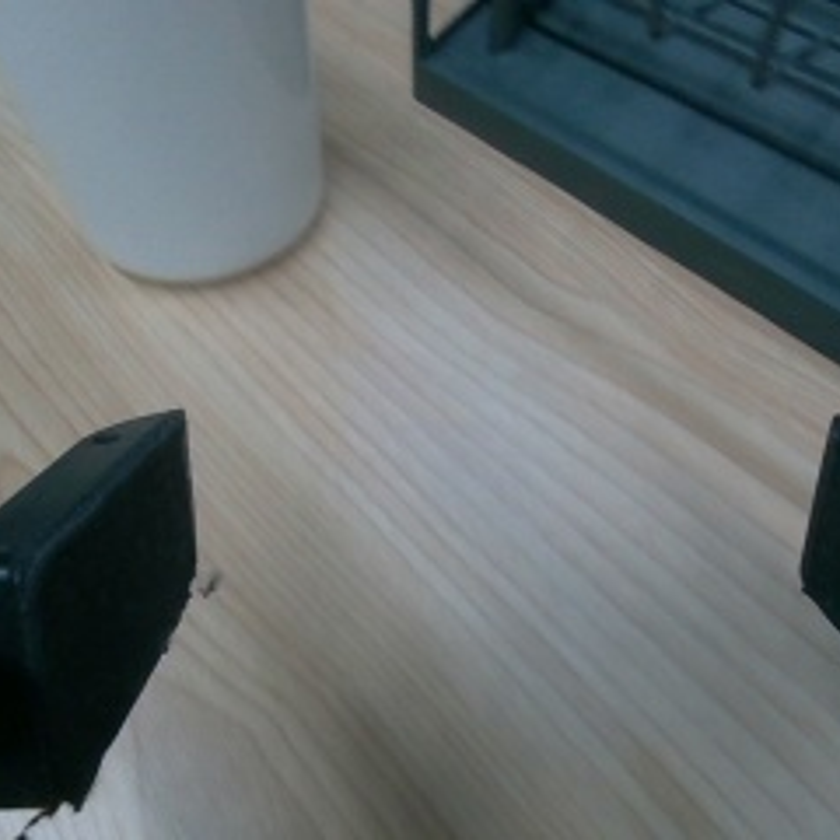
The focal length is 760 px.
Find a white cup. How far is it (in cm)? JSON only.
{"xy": [162, 85], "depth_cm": 14.5}
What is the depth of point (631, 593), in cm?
14.3
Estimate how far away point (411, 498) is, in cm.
15.6
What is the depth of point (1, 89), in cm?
24.4
